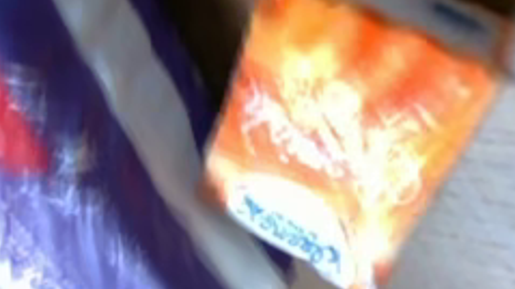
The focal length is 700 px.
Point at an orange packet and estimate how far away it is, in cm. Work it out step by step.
Location: (367, 78)
Endpoints: (237, 67), (450, 167)
Size in the image = √((450 − 237)² + (167 − 67)²) = 235 px
Real size ≈ 4.8 cm
Distance = focal length × real size ÷ size in the image = 700 × 4.8 ÷ 235 = 14.3 cm
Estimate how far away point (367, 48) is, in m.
0.134
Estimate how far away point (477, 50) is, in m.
0.133
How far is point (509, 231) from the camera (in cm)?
17.1
